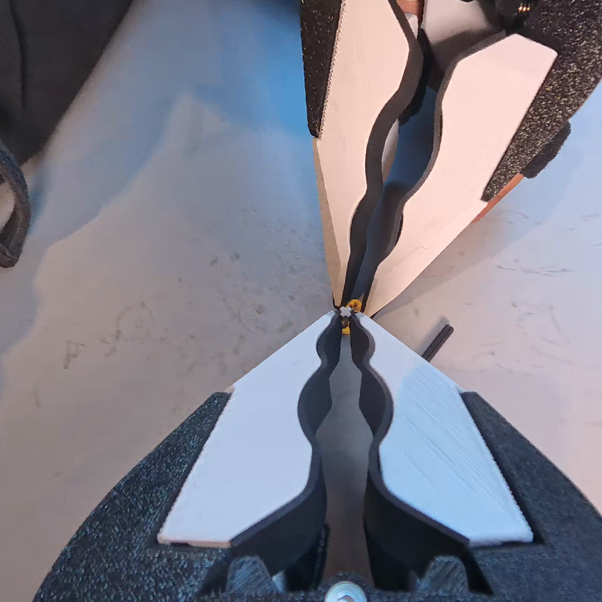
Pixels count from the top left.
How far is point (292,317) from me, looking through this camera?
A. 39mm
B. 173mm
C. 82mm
B

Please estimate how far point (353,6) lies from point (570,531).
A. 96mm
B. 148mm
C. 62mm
B

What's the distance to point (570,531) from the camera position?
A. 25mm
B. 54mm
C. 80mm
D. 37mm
B

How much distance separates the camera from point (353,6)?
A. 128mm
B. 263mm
A

